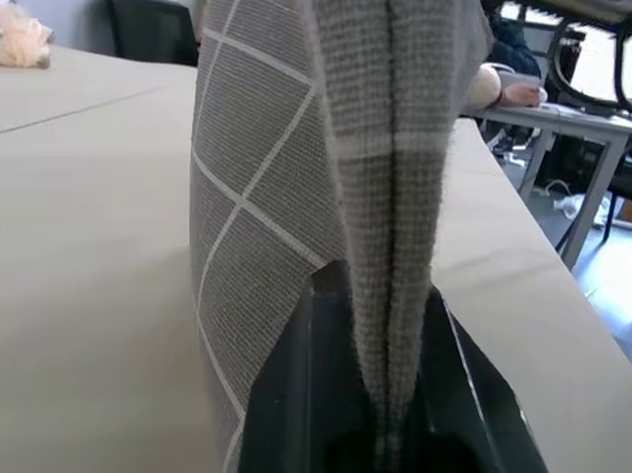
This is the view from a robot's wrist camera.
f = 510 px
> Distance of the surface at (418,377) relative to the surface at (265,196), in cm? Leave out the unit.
7
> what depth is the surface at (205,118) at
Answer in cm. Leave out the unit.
15
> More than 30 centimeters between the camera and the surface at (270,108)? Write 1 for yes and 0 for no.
0
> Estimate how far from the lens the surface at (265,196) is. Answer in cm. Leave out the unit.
12
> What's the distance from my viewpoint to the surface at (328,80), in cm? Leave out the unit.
6
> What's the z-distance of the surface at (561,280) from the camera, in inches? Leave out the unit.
12
